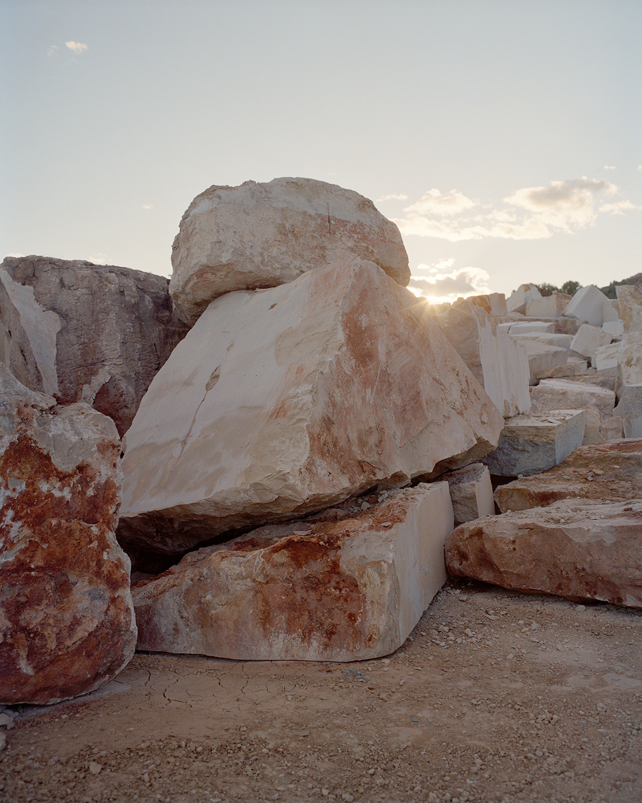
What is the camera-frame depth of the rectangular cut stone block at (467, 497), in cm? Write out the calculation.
Edges: (462, 468), (478, 517)
Real size across the view ≈ 24.7 cm
Apparent size = √((478 − 462)² + (517 − 468)²) = 52 px
Focal length ≈ 580 px
Depth = focal length × real size ÷ apparent size = 580 × 24.7 ÷ 52 = 275.5 cm
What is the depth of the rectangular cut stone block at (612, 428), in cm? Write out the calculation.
Edges: (612, 416), (612, 440)
Real size across the view ≈ 23.0 cm
Apparent size = 440 − 416 = 24 px
Depth = focal length × real size ÷ apparent size = 580 × 23.0 ÷ 24 = 555.8 cm
